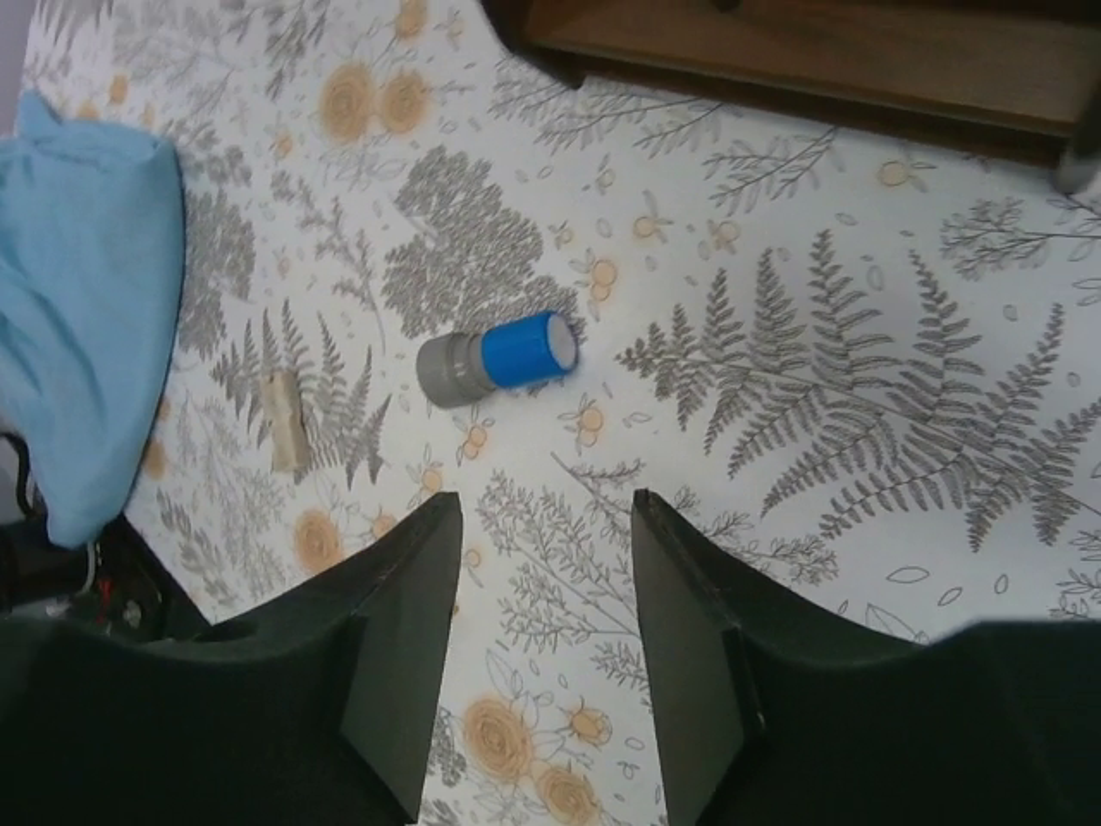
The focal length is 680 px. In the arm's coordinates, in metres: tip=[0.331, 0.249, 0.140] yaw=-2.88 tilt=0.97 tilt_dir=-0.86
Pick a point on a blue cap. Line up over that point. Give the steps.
Blue cap: at (525, 351)
Where the gripper would land: (724, 461)
Gap right in the image ≈ -0.071 m
Gap up in the image ≈ 0.042 m
Image right, in the arm's axes = (cos(yaw), sin(yaw)) = (cos(-2.88), sin(-2.88)) = (-0.966, -0.259)
Image up, in the arm's axes = (-sin(yaw), cos(yaw)) = (0.259, -0.966)
Move = gap right × image right + gap up × image up = -0.071 × (-0.966, -0.259) + 0.042 × (0.259, -0.966) = (0.079, -0.022) m
Target = tip + move = (0.331, 0.249) + (0.079, -0.022) = (0.410, 0.227) m
Distance to move = √(0.079² + (-0.022)²) = 0.082 m
Lined up before moving (within 0.02 m)? 0.082 ≥ 0.02, so no
